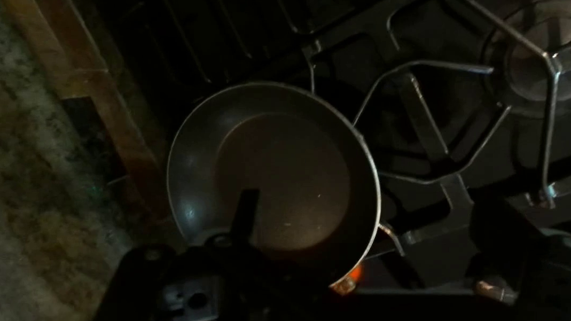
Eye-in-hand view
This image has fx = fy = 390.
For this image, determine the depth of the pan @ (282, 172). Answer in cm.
Looking through the camera, the pan @ (282, 172) is about 38.4 cm away.
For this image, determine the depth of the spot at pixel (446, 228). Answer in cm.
Looking through the camera, the spot at pixel (446, 228) is about 37.1 cm away.
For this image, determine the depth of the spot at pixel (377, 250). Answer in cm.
Looking through the camera, the spot at pixel (377, 250) is about 39.8 cm away.
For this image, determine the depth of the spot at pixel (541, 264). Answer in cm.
Looking through the camera, the spot at pixel (541, 264) is about 9.8 cm away.
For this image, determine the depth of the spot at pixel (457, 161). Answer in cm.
Looking through the camera, the spot at pixel (457, 161) is about 35.8 cm away.
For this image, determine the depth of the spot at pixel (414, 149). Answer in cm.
Looking through the camera, the spot at pixel (414, 149) is about 38.4 cm away.
